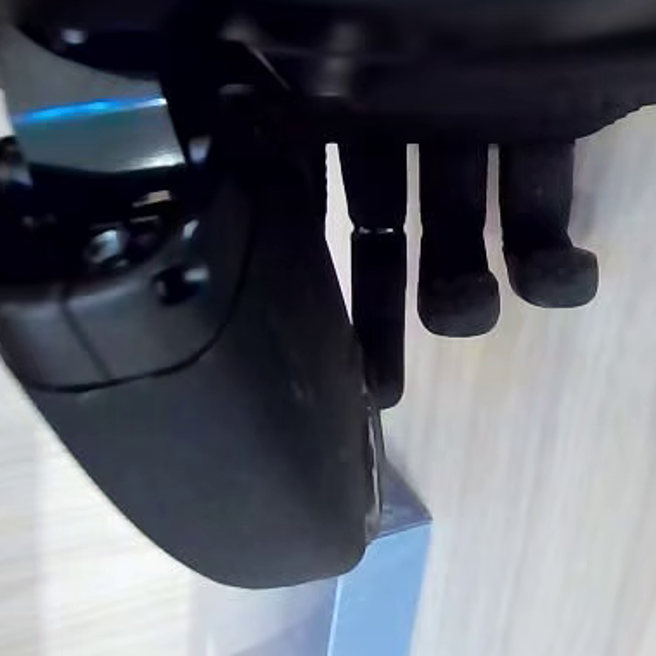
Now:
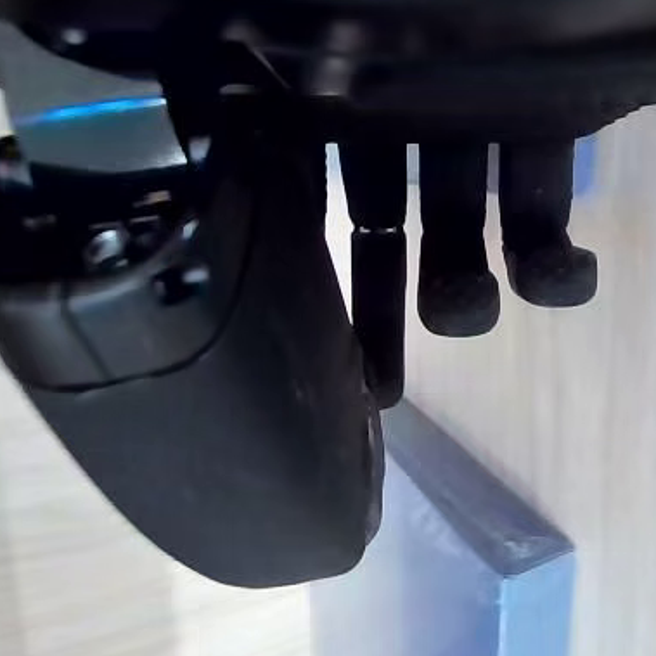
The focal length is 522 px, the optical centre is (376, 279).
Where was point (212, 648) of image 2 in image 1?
[81, 590]
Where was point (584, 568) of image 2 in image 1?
[437, 541]
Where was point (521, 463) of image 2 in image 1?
[397, 429]
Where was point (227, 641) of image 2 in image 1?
[99, 585]
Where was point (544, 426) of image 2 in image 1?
[421, 393]
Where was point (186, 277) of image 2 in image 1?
on the gripper
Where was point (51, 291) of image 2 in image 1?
on the gripper
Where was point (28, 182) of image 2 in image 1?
on the gripper
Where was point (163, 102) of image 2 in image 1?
on the gripper
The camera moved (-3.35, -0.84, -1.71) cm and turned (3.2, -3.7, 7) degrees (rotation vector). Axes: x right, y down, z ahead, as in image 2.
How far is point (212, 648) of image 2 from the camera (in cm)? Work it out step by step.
In image 1: (81, 590)
Lens distortion: small
Corrected for the turn = (81, 590) rotated by (-3.2, 3.7, -7) degrees = (155, 652)
Shift in x = 155 - 212 = -57 px
Pixels from centre = 155 - 376 = -221 px
Depth = (focal length * move right - pixels from centre * move ahead) / shift = (522 * (-3.35) - (-221) * (-1.71)) / (-57) = (-1748.7 - 377.91) / (-57) = -2126.61 / (-57) = 37.3 cm
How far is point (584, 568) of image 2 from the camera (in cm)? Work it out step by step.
In image 1: (437, 541)
Lens distortion: small
Corrected for the turn = (437, 541) rotated by (-3.2, 3.7, -7) degrees = (509, 570)
Shift in x = 509 - 584 = -75 px
Pixels from centre = 509 - 376 = 133 px
Depth = (focal length * move right - pixels from centre * move ahead) / shift = (522 * (-3.35) - 133 * (-1.71)) / (-75) = (-1748.7 - (-227.43)) / (-75) = -1521.27 / (-75) = 20.3 cm
